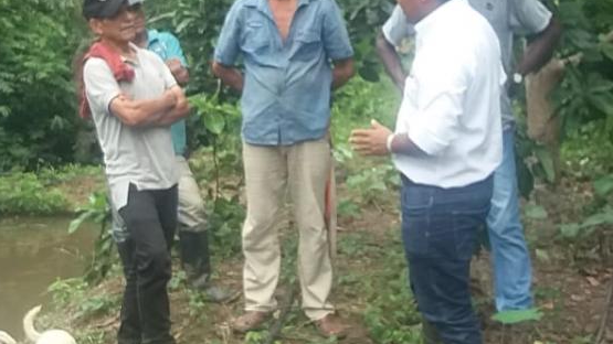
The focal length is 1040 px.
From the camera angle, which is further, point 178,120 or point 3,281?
point 3,281

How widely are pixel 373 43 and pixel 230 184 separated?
2.13 m

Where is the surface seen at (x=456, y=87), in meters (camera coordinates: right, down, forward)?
(0.49, -0.27, 3.36)

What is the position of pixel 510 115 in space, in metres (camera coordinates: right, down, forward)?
(0.87, -0.24, 4.41)

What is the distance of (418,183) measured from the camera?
138 inches

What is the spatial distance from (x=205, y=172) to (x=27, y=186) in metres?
5.73

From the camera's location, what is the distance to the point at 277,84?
4583mm

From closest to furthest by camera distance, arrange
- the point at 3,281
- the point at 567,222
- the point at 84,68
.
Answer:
the point at 84,68 → the point at 567,222 → the point at 3,281

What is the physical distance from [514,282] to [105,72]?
192 centimetres

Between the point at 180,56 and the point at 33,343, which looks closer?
the point at 33,343

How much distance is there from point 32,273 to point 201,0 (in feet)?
11.2

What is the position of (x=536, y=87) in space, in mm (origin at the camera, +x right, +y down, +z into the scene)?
(1262, -465, 5690)

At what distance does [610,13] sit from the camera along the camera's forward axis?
8.22 m

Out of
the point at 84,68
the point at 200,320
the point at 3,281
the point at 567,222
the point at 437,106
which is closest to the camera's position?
the point at 437,106

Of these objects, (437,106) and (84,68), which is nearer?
(437,106)

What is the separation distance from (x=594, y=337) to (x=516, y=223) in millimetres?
738

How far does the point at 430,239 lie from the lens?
11.5 ft

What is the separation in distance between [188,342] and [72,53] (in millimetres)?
9820

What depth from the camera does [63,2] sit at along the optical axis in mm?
13837

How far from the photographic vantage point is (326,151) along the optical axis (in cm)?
470

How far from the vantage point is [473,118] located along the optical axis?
3.45 metres

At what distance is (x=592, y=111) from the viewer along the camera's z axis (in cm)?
478

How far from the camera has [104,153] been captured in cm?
448
